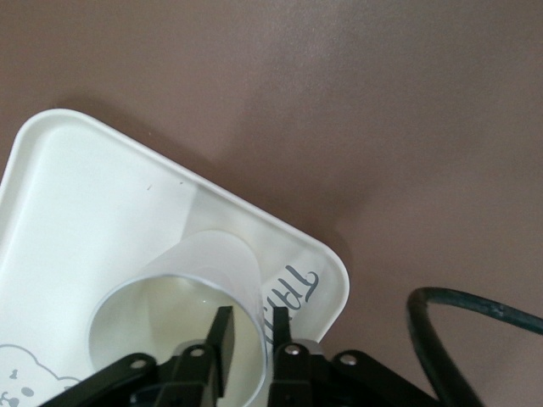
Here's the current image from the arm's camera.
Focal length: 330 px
the white cup horizontal side vs hand ... Left
remaining TCP advance to the white cup ... 26 mm
